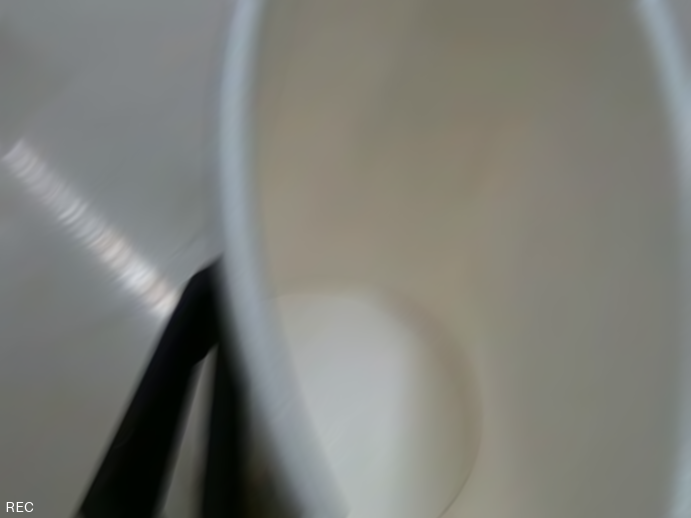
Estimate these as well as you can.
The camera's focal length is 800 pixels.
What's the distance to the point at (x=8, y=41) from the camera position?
Roughly 21.6cm.
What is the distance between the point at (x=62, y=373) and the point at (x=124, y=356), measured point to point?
Roughly 1.4cm.
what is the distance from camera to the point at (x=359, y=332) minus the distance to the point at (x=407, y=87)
Roughly 4.9cm.
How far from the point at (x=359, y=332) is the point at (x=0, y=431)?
Roughly 8.1cm.
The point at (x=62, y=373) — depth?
Roughly 17.5cm.
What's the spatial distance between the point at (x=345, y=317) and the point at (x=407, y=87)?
Roughly 6.6cm.
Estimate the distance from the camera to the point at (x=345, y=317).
Roughly 18.5cm.
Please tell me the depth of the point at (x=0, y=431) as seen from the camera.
Roughly 16.7cm.
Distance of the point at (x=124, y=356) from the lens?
Roughly 17.9cm.
